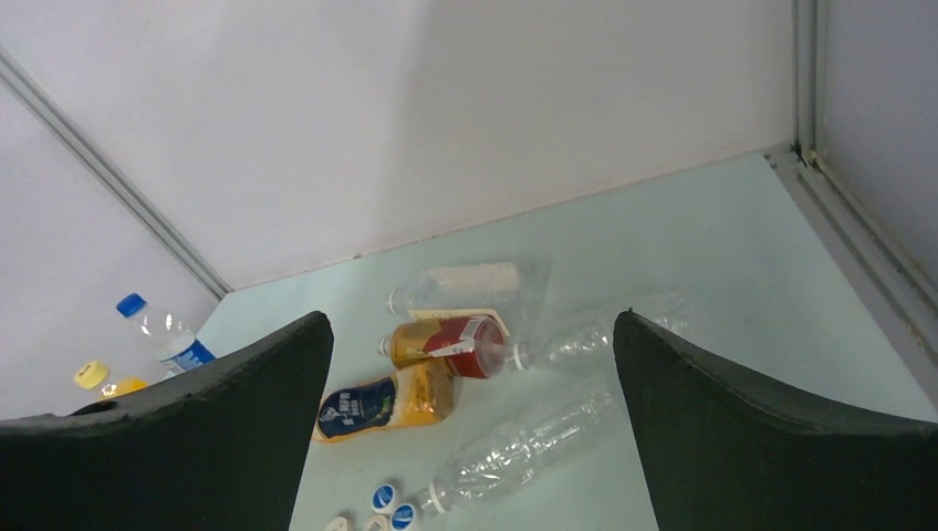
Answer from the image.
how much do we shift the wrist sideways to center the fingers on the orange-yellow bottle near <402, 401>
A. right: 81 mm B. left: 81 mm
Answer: B. left: 81 mm
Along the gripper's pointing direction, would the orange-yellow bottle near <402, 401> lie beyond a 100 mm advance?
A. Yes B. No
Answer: A. Yes
